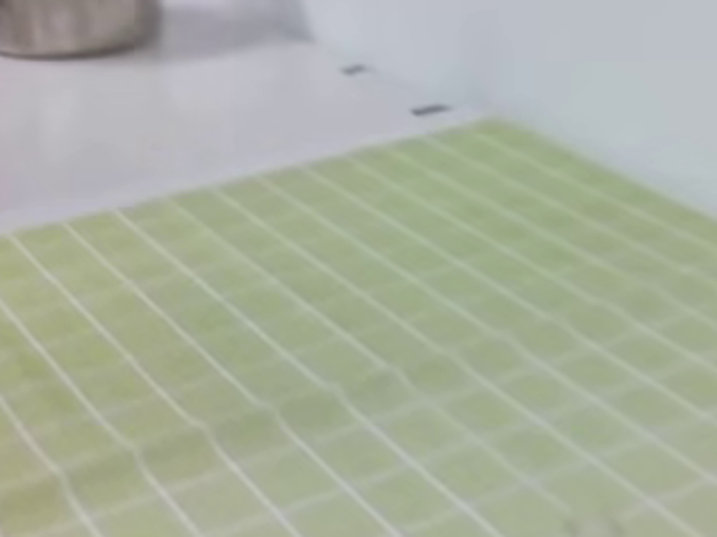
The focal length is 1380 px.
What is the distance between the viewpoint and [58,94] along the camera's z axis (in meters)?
1.393

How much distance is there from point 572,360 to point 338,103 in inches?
23.72

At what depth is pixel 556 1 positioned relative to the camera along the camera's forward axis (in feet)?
3.702

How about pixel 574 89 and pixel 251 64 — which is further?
pixel 251 64

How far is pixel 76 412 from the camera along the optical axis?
0.762m

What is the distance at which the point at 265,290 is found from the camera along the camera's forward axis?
90.5cm

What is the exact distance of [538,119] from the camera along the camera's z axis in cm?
118.2

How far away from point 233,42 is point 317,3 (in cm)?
11.1

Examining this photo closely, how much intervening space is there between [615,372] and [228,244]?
12.30 inches

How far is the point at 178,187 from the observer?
110.1cm

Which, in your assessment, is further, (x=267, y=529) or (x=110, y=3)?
(x=110, y=3)

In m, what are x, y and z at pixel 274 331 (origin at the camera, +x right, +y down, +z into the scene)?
(-0.052, 0.039, 0.851)

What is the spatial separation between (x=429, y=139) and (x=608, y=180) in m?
0.177

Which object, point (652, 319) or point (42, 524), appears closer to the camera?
point (42, 524)

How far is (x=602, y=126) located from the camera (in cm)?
110.2

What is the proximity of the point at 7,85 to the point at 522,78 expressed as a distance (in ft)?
1.789

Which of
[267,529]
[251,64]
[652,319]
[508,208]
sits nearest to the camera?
[267,529]

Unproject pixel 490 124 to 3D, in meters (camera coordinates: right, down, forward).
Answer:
(0.115, -0.126, 1.200)

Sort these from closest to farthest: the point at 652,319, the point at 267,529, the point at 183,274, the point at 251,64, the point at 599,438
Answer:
the point at 267,529 → the point at 599,438 → the point at 652,319 → the point at 183,274 → the point at 251,64

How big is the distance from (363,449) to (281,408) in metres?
0.064

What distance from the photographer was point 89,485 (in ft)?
2.282

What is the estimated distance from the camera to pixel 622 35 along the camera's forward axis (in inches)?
41.64

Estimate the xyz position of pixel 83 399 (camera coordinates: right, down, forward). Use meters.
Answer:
(-0.153, 0.073, 0.775)
